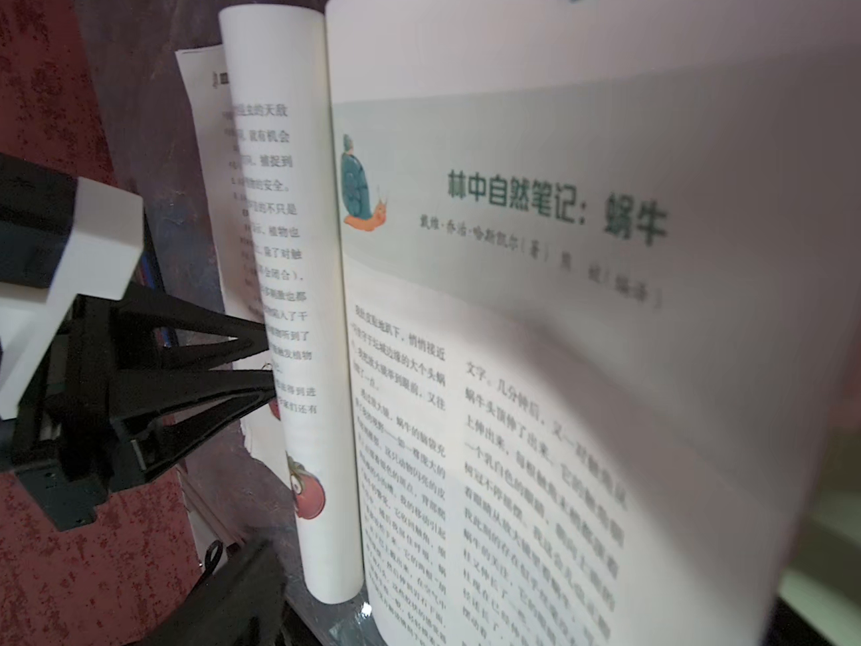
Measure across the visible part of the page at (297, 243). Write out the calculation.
True size ≈ 25.9 cm
Edges: (269, 5), (341, 601)
Size in pixels = √((341 − 269)² + (601 − 5)²) = 600 px
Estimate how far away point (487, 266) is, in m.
0.129
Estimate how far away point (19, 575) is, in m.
0.522
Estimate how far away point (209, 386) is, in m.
0.218
